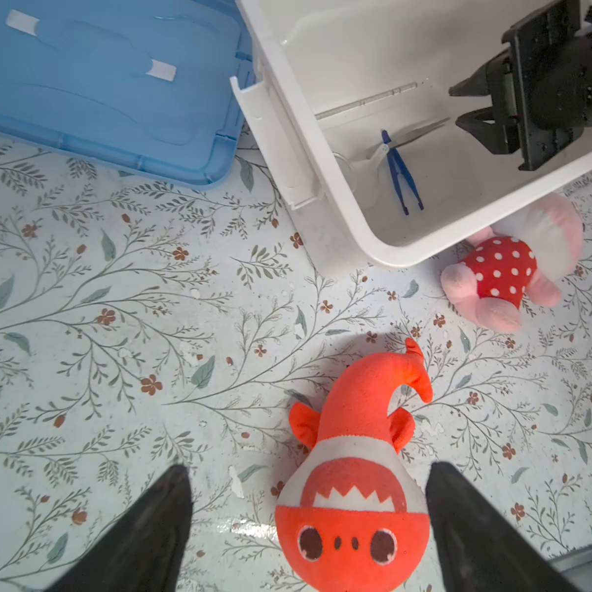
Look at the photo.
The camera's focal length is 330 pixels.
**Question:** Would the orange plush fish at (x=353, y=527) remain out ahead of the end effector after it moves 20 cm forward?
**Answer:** no

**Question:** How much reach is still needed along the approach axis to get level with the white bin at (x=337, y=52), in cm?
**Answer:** 37.1 cm in the pointing direction.

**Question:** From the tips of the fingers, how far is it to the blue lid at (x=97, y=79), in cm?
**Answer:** The blue lid at (x=97, y=79) is 44.0 cm away.

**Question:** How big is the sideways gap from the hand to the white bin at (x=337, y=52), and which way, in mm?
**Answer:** Approximately 31 mm right.

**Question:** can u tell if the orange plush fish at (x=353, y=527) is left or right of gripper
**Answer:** For the orange plush fish at (x=353, y=527), it's right.

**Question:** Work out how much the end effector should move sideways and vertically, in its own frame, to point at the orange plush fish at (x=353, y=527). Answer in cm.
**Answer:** It's 3.3 cm right and 18.1 cm down in the gripper's frame.

